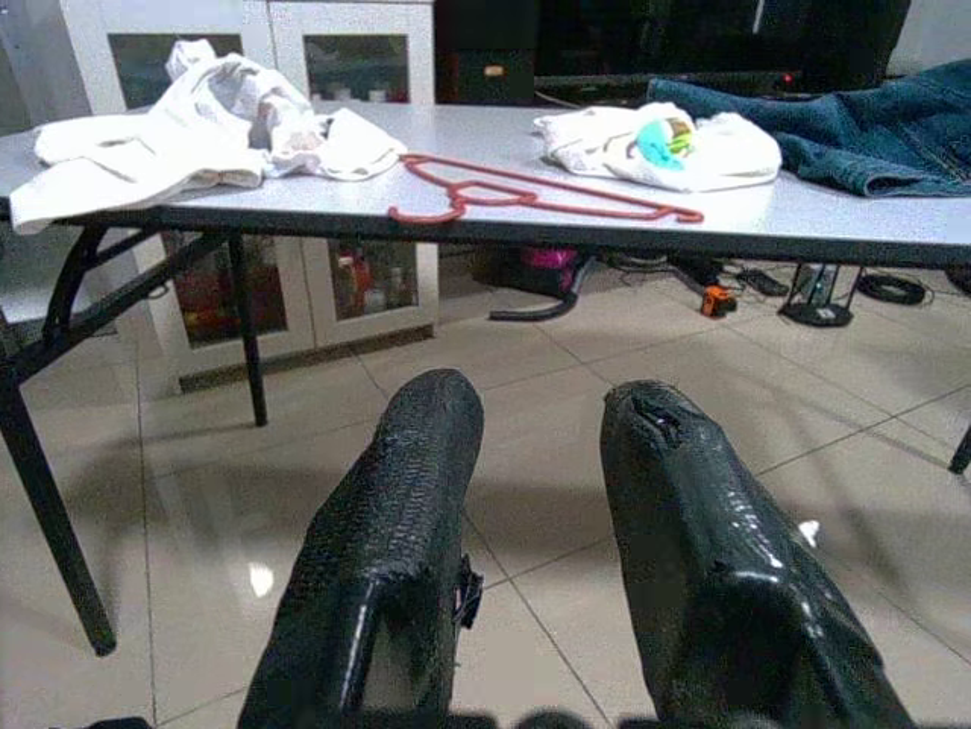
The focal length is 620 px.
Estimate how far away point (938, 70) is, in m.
0.700
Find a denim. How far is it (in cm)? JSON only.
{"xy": [895, 137], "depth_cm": 72.8}
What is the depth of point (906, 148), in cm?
72.0
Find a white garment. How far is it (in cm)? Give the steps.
Position in the image: (592, 140)
Endpoints: (538, 127), (780, 162)
Size in pixels = √((780 − 538)² + (162 − 127)²) = 245 px
Actual size ≈ 27.0 cm
Depth = focal length × actual size ÷ size in pixels = 620 × 27.0 ÷ 245 = 68.3 cm
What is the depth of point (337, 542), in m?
0.062
